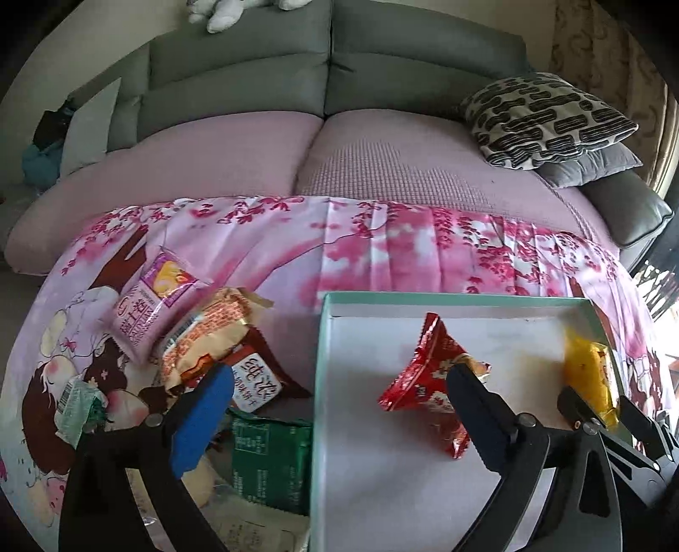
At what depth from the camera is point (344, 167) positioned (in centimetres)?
38.4

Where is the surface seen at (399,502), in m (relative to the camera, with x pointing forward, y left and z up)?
(0.123, -0.039, -0.133)

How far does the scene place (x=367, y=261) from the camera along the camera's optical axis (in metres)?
0.244

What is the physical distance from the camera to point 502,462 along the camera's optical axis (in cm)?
5.6

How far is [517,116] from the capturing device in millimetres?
346

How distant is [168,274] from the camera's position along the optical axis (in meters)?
0.192

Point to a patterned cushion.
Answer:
(547, 119)

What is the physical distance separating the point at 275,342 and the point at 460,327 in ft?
0.495

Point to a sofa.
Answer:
(237, 76)

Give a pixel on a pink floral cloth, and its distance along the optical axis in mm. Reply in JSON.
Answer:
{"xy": [381, 242], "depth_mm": 263}

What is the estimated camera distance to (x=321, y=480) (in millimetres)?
130

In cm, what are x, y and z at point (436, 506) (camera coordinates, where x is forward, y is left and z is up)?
(11.8, -6.4, -13.9)

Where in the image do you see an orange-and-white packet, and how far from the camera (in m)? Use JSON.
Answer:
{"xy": [211, 336], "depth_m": 0.159}

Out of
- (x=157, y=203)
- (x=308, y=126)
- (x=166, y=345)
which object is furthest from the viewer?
(x=308, y=126)

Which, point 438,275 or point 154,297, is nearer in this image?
point 154,297

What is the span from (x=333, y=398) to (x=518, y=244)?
29.1 cm

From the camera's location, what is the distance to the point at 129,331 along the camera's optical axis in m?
0.162

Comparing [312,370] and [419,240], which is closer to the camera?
[312,370]

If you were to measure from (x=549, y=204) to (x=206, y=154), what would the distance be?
2.307 ft

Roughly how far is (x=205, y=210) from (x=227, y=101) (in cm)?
65.5

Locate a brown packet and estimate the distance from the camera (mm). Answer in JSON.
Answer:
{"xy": [258, 377], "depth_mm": 155}

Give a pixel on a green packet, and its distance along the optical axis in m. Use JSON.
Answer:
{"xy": [271, 463], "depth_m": 0.116}

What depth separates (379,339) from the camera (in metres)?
0.195
